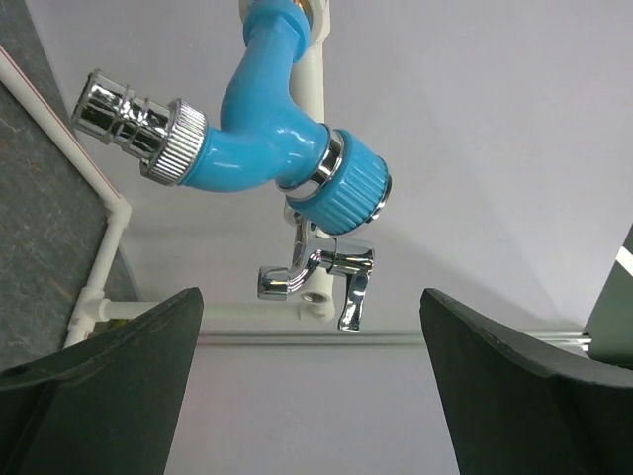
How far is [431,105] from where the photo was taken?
586mm

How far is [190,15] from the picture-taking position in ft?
1.75

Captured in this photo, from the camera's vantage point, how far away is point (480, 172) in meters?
0.65

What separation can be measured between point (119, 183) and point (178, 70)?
22.7cm

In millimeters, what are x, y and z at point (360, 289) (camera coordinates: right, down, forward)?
(33, 37, 277)

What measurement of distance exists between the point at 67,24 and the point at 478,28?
570mm

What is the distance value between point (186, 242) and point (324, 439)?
440 mm

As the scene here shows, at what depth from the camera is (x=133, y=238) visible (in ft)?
2.40

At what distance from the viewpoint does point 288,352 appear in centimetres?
83.6

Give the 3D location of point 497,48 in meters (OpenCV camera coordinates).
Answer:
(0.259, -0.269, 0.543)

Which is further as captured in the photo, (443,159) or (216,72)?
(443,159)

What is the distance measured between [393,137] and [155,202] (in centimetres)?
42.8

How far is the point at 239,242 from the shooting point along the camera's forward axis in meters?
0.74

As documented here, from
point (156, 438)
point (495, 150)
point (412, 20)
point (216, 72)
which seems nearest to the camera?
point (156, 438)

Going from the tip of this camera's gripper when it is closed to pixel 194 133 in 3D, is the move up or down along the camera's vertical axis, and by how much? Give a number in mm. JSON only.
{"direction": "up", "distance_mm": 48}

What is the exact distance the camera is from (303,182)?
138mm

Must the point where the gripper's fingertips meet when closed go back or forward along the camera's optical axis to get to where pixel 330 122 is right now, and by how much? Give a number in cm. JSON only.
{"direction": "forward", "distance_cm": 45.5}

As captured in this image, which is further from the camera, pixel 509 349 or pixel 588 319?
pixel 588 319

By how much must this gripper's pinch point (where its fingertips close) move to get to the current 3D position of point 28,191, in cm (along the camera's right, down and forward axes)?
(-37.0, -8.2, 34.7)

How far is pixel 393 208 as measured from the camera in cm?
68.2

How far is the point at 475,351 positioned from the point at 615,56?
2.174 feet

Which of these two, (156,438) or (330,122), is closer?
(156,438)

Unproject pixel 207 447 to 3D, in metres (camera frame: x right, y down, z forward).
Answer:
(-0.188, 0.366, 0.670)

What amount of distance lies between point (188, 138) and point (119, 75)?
582mm

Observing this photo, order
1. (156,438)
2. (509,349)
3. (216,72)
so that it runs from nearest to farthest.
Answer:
(509,349) < (156,438) < (216,72)

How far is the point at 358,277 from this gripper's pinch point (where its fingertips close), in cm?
13.1

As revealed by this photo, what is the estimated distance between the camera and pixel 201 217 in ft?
2.33
